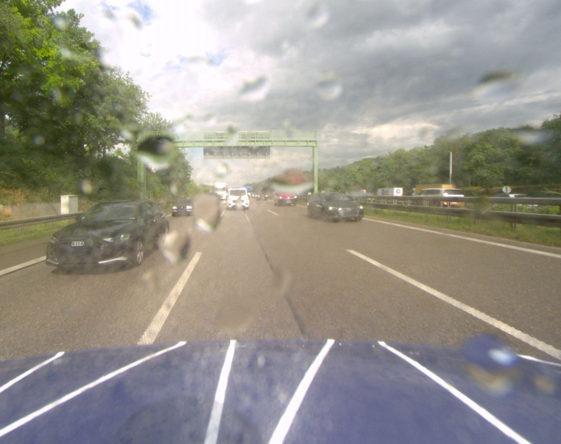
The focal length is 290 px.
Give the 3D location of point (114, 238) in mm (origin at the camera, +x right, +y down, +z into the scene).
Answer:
(-3279, 329, 5239)

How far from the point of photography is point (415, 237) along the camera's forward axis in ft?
35.1

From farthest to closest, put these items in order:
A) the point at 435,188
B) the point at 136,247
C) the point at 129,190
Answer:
the point at 435,188 → the point at 129,190 → the point at 136,247

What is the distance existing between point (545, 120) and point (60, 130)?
7920 centimetres

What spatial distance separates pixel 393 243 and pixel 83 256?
8.26 m

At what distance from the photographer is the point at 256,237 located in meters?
10.6

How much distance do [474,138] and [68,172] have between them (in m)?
95.1

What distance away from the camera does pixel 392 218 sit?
1554 cm

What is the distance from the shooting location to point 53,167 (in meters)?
19.0

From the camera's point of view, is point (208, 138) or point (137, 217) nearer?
point (137, 217)

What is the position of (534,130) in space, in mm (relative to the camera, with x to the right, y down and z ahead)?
(49157, -18546, 64695)

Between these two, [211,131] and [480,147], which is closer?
[211,131]

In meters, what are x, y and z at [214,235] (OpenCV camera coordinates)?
(-2.65, 0.52, 10.96)

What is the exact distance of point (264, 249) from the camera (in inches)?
332

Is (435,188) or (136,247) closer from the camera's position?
(136,247)

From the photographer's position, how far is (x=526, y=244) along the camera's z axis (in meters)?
8.83

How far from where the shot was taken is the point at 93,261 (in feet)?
16.3

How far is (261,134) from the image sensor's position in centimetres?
3370

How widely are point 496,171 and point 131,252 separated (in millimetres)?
70482

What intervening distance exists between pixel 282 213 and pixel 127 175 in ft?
89.1

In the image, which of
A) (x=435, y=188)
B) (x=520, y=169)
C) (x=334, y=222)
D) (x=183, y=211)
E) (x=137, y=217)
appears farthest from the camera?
(x=435, y=188)

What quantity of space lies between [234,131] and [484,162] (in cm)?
5333

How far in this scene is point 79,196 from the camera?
19.9 meters
